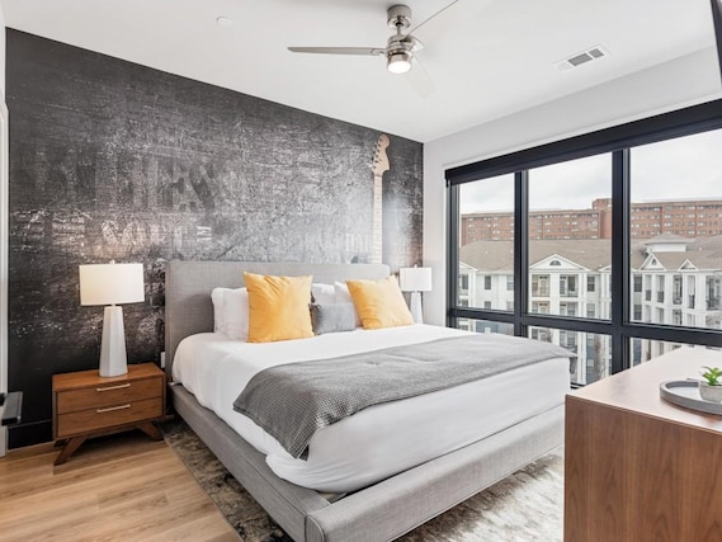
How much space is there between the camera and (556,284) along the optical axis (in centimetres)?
391

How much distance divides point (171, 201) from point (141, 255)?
0.50 metres

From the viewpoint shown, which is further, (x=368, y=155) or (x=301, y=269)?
(x=368, y=155)

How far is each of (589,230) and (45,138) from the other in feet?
14.3

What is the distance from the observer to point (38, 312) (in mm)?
2835

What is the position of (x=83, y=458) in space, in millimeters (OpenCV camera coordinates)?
(-1776, 1201, 2632)

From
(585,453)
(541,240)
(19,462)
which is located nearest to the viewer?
(585,453)

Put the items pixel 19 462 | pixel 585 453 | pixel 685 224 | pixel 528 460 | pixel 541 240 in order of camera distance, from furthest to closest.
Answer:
pixel 541 240
pixel 685 224
pixel 19 462
pixel 528 460
pixel 585 453

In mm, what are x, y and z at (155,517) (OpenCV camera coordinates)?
(-1003, 1202, 2003)

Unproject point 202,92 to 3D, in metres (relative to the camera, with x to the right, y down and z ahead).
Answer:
(-1.36, -1.53, 3.50)

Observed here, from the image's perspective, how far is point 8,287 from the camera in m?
2.72

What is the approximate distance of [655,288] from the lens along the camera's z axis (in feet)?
10.6

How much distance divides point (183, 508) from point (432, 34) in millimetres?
2926

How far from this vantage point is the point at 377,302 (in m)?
3.71

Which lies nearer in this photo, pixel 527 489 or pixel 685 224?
pixel 527 489

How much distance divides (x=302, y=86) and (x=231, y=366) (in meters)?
2.51

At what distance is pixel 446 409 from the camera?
6.22 ft

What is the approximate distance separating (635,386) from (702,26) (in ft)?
8.76

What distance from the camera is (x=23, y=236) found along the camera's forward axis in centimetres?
278

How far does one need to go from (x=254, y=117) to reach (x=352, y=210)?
1.36 metres

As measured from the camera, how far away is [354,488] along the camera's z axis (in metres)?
1.61

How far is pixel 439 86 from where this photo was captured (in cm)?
355
